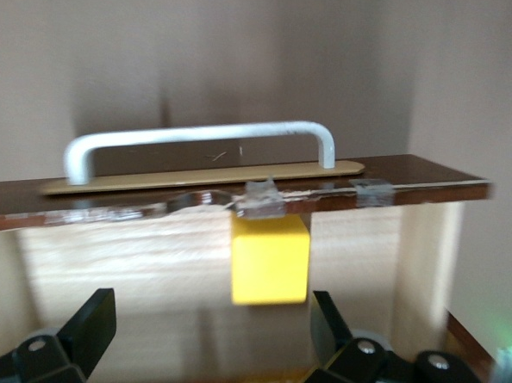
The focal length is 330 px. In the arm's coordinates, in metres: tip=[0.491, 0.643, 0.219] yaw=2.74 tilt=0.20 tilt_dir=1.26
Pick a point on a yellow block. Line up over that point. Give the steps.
Yellow block: at (269, 247)
Spot straight below the gripper: (220, 209)
Gap right in the picture ≈ 0.034 m
Gap up in the picture ≈ -0.008 m
Picture right, in the arm's axes = (cos(yaw), sin(yaw)) = (cos(2.74), sin(2.74)) = (-0.920, 0.391)
Picture up, in the arm's axes = (-sin(yaw), cos(yaw)) = (-0.391, -0.920)
Move = gap right × picture right + gap up × picture up = 0.034 × (-0.920, 0.391) + (-0.008) × (-0.391, -0.920) = (-0.028, 0.021) m
Target = tip + move = (0.491, 0.643) + (-0.028, 0.021) = (0.463, 0.664) m
Length of the move = √((-0.028)² + 0.021²) = 0.035 m
Lined up to begin with (within 0.02 m)? 0.035 ≥ 0.02, so no
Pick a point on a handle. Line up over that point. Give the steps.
Handle: at (79, 148)
Spot straight below the gripper: (220, 209)
Gap right in the picture ≈ -0.086 m
Gap up in the picture ≈ 0.061 m
Picture right, in the arm's axes = (cos(yaw), sin(yaw)) = (cos(2.74), sin(2.74)) = (-0.920, 0.391)
Picture up, in the arm's axes = (-sin(yaw), cos(yaw)) = (-0.391, -0.920)
Move = gap right × picture right + gap up × picture up = -0.086 × (-0.920, 0.391) + 0.061 × (-0.391, -0.920) = (0.055, -0.090) m
Target = tip + move = (0.491, 0.643) + (0.055, -0.090) = (0.546, 0.553) m
Length of the move = √(0.055² + (-0.090)²) = 0.105 m
Lined up to begin with (within 0.02 m)? 0.105 ≥ 0.02, so no
